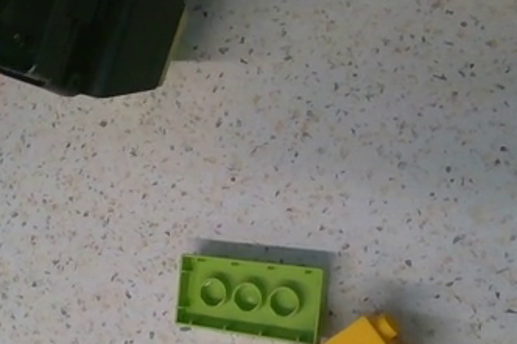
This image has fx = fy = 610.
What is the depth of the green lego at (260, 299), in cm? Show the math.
True span ≈ 6.5 cm
Edges: (180, 289), (324, 307)
Span in the image = sqrt((324 - 180)^2 + (307 - 289)^2) = 145 px
Distance = focal length * true span / span in the image = 610 * 6.5 / 145 = 27.3 cm
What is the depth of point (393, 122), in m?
0.25
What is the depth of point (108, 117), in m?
0.31
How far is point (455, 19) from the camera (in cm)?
24.4
